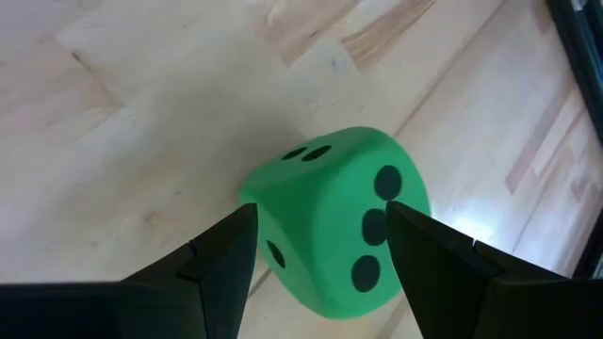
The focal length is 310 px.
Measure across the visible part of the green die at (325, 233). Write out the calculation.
Actual span ≈ 9.3 cm
Edge pixels: (269, 263), (422, 182)
Apparent span = sqrt((422 - 269)^2 + (263 - 182)^2) = 173 px
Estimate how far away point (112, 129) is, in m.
0.16
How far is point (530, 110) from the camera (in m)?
0.35
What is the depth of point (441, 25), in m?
0.28
